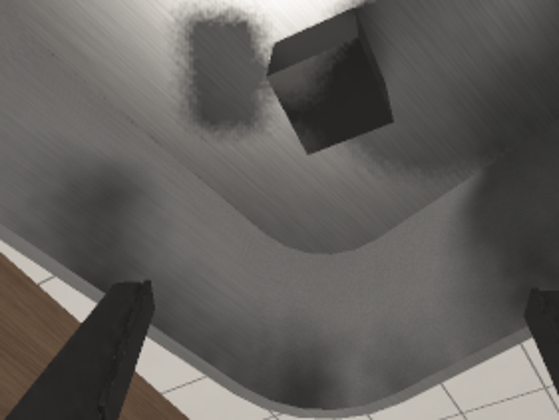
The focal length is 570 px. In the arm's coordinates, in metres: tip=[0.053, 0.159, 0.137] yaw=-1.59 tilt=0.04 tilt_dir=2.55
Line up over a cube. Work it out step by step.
Cube: at (329, 82)
Spot straight below the gripper: (335, 133)
Offset right in the image ≈ -0.003 m
Offset up in the image ≈ 0.017 m
Image right, in the arm's axes = (cos(yaw), sin(yaw)) = (cos(-1.59), sin(-1.59)) = (-0.019, -1.000)
Image up, in the arm's axes = (-sin(yaw), cos(yaw)) = (1.000, -0.019)
Move = offset right × image right + offset up × image up = -0.003 × (-0.019, -1.000) + 0.017 × (1.000, -0.019) = (0.017, 0.003) m
New position = tip + move = (0.053, 0.159) + (0.017, 0.003) = (0.070, 0.162) m
Distance to move = √(0.017² + 0.003²) = 0.017 m
Lined up already (within 0.02 m)? 0.017 < 0.02, so yes
